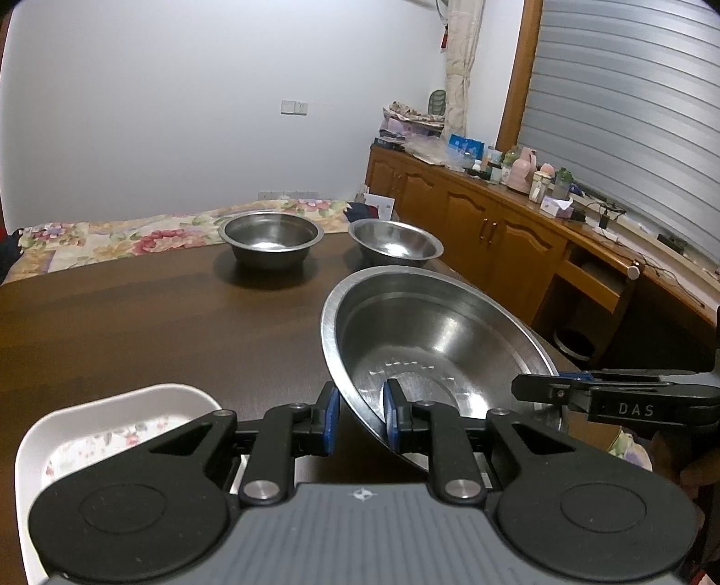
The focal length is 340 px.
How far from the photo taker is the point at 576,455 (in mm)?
61

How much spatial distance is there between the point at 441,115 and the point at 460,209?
3.138 feet

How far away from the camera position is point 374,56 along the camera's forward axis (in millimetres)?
1891

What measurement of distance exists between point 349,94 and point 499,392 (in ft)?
7.357

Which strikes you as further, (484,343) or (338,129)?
(338,129)

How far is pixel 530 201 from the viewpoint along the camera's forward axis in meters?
1.430

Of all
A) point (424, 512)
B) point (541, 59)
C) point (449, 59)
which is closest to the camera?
point (424, 512)

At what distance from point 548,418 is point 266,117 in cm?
212.8

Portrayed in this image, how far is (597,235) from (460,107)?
1219mm

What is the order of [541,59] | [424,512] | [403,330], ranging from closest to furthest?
1. [424,512]
2. [403,330]
3. [541,59]

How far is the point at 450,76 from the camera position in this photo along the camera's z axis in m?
1.849

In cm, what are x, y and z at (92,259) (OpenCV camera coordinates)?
(-84.0, -11.6, 83.0)

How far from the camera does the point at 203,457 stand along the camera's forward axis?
68mm

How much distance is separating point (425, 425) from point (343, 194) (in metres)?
2.403

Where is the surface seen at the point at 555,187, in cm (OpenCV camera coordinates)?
(96.2, -53.4, 144.0)

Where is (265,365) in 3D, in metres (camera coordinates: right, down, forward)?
(-0.079, 0.060, 0.275)

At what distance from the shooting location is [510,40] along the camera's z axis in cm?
151.4

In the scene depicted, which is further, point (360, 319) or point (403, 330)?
point (403, 330)

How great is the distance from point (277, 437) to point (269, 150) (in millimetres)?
2171

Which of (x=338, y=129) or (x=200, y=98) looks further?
(x=338, y=129)

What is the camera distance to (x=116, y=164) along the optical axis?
1.501m

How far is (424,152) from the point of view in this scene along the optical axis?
1815mm

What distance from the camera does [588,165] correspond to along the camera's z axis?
139.6 cm
